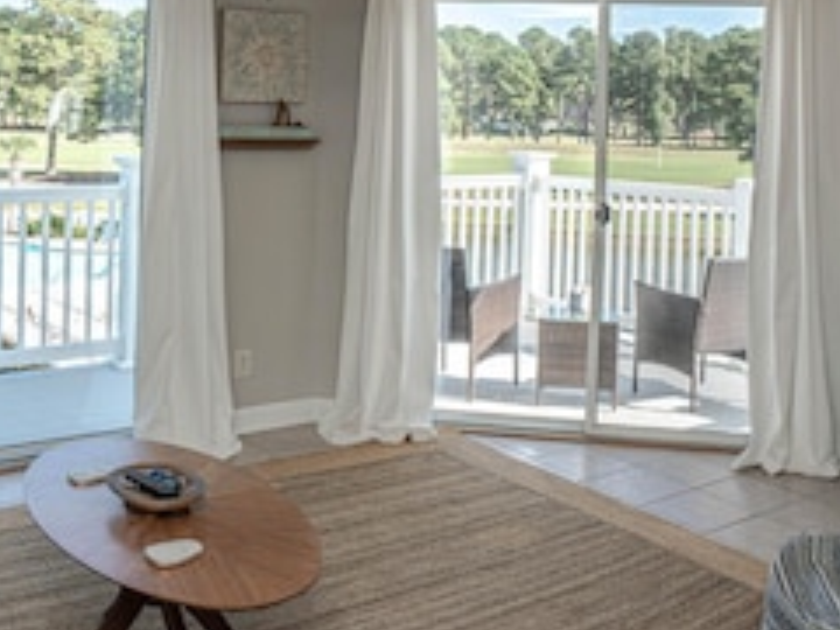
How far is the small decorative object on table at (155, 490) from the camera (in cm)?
290.6
